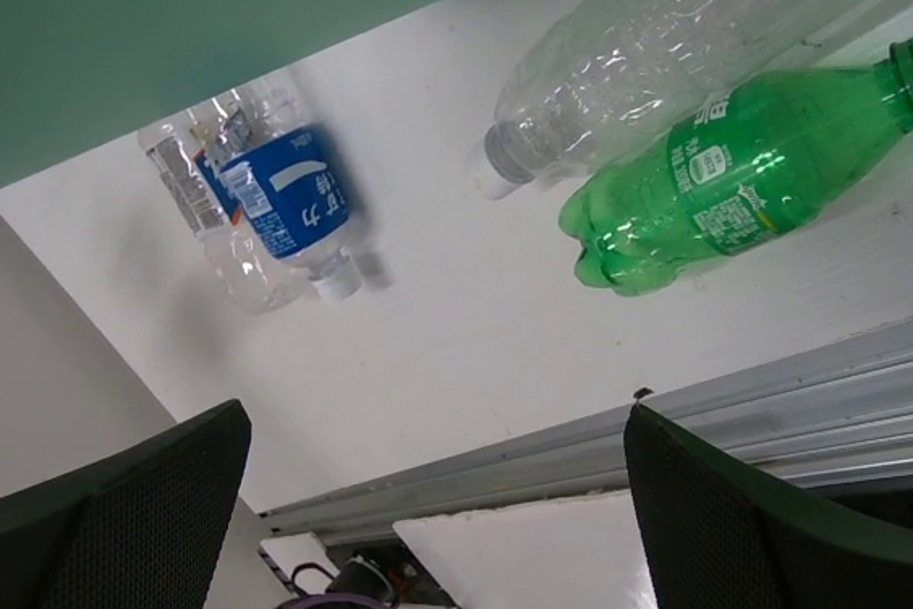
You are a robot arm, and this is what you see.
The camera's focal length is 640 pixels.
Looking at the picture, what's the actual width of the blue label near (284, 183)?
I'd say 6.1 centimetres.
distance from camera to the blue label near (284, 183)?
Maybe 39.8 centimetres.
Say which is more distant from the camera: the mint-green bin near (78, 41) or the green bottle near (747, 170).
The green bottle, it's more distant.
